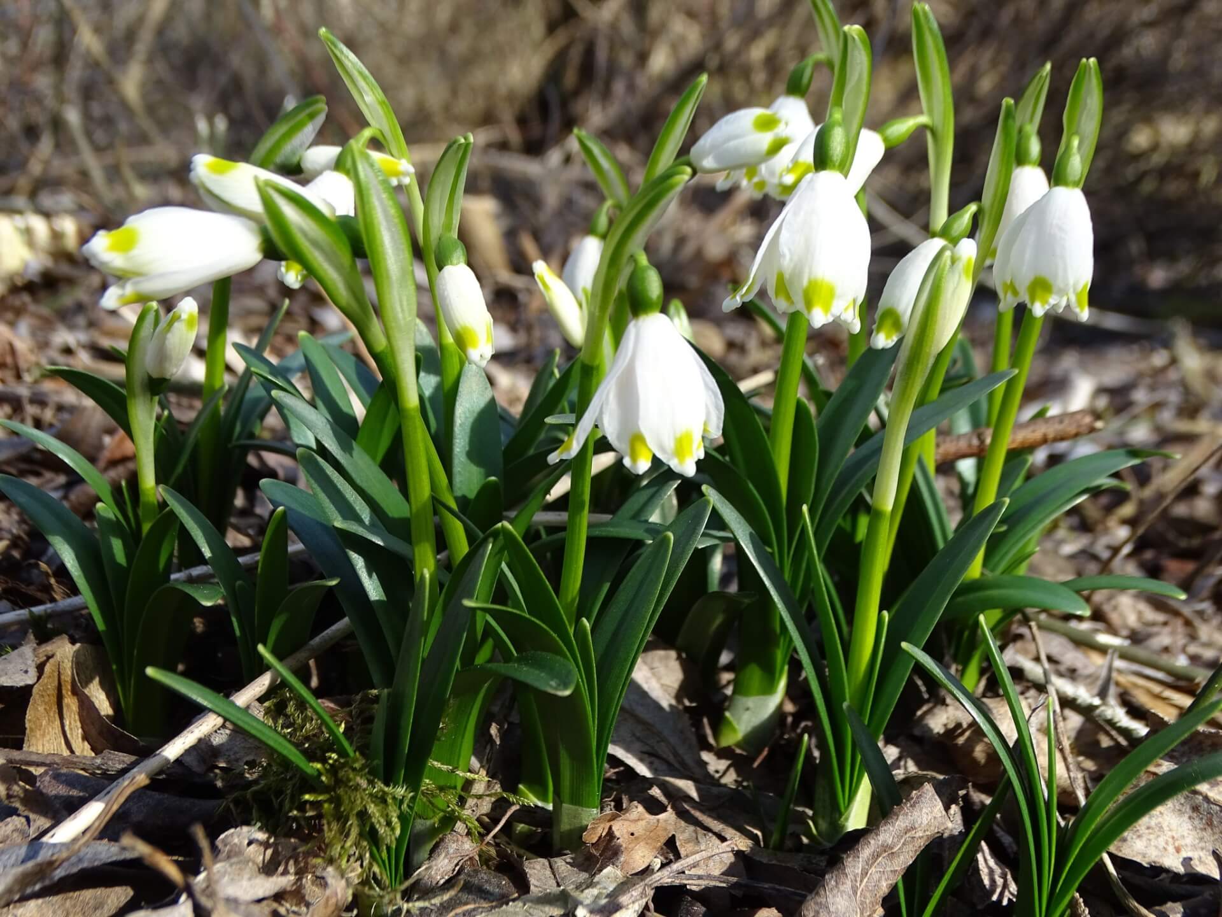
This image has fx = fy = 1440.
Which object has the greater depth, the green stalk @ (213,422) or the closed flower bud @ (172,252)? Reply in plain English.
Of the green stalk @ (213,422) and the closed flower bud @ (172,252), the one farther from the camera is the green stalk.
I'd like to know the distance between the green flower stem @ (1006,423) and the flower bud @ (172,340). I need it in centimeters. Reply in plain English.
A string stretched from the green flower stem @ (1006,423) to the flower bud @ (172,340) would measure 14.1 centimeters.
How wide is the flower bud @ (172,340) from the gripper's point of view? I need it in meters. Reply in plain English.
The flower bud @ (172,340) measures 0.006 meters across.
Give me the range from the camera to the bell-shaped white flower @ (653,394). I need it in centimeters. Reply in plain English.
Relative to the camera, the bell-shaped white flower @ (653,394) sits at a depth of 19.3 centimeters.
